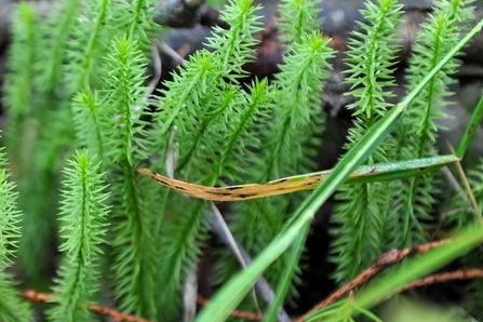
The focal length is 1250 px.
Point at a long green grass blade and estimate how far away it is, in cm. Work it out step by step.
Position in the image: (303, 179)
Opposite edges: (141, 173), (458, 160)
Size in the image = sqrt((458 - 141)^2 + (173 - 160)^2) = 317 px
Real size ≈ 9.4 cm
Depth = focal length * real size / size in the image = 1250 * 9.4 / 317 = 37.1 cm
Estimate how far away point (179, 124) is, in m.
0.375
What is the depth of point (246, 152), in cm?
39.0
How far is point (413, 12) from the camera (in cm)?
41.4
